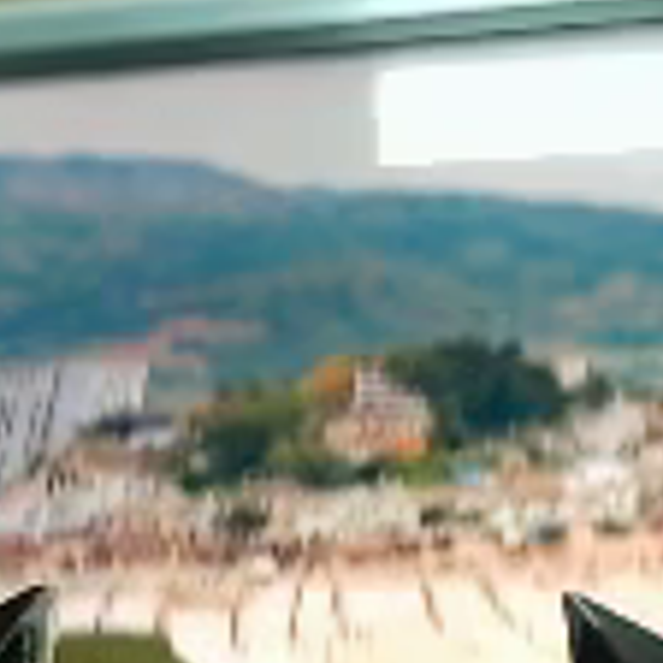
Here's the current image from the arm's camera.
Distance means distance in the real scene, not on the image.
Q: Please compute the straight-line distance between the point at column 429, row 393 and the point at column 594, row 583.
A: 14.8 centimetres
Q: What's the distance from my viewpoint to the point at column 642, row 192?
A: 82.7 centimetres
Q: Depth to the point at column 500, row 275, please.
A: 79.6 centimetres
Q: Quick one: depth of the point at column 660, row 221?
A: 80.9 centimetres
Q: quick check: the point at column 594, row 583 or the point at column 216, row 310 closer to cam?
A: the point at column 594, row 583
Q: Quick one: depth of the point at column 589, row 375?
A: 73.6 centimetres
